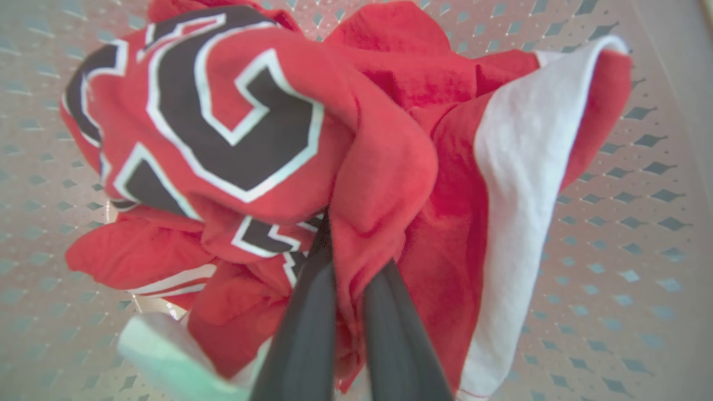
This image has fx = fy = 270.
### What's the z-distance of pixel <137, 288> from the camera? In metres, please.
0.13 m

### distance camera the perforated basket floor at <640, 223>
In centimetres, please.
12 cm

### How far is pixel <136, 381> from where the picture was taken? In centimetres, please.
14 cm

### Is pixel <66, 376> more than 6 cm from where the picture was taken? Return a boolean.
true

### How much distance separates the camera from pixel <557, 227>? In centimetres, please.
16 cm

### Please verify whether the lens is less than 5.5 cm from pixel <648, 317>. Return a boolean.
false

